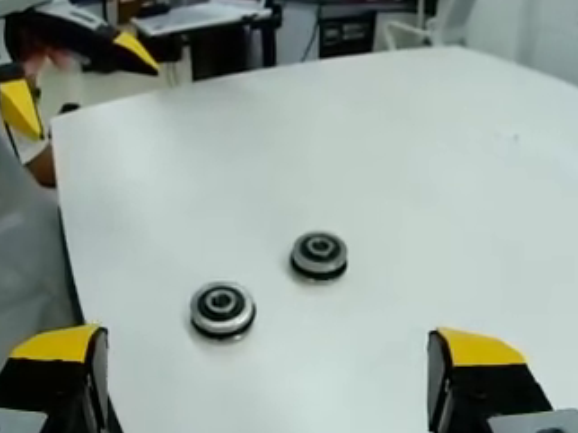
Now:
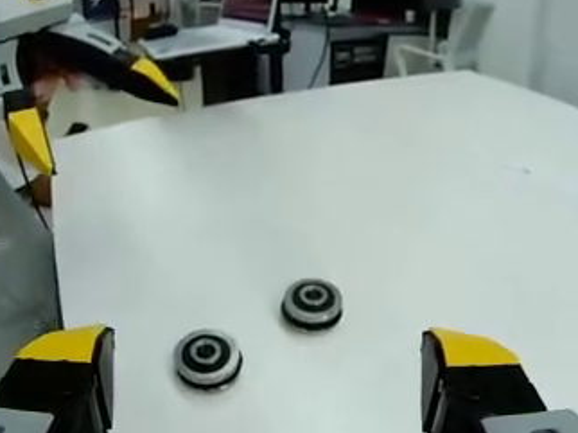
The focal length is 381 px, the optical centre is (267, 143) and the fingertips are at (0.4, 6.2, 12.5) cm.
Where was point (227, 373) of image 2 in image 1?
[241, 323]
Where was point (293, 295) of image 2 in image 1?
[301, 247]
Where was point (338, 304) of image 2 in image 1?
[343, 255]
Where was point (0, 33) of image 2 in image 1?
out of view
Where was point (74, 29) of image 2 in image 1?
[58, 8]
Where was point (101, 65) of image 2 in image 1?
[85, 42]
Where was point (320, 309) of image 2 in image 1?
[327, 260]
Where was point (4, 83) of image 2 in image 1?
out of view
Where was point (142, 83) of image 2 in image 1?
[128, 58]
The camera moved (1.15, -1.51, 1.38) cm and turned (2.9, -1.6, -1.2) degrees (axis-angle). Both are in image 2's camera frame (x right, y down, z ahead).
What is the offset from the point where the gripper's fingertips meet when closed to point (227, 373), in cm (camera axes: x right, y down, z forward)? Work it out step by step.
In image 1: (241, 323)
Lens distortion: too large to triangulate
Estimated depth ≈ 19.9 cm
Right of the camera ≈ -2.5 cm
Down from the camera ≈ 13.8 cm
From the fingertips = (right, down, depth) − fingertips = (-2.5, 13.8, 19.9) − (0.4, 6.2, 12.5) = (-2.9, 7.6, 7.4) cm
Between the fingers? no
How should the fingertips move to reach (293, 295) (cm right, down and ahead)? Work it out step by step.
In image 1: (301, 247)
Lens distortion: too large to triangulate
Estimated depth ≈ 25.9 cm
Right of the camera ≈ 1.8 cm
Down from the camera ≈ 10.9 cm
From the fingertips = (right, down, depth) − fingertips = (1.8, 10.9, 25.9) − (0.4, 6.2, 12.5) = (1.4, 4.7, 13.4) cm
Between the fingers? no
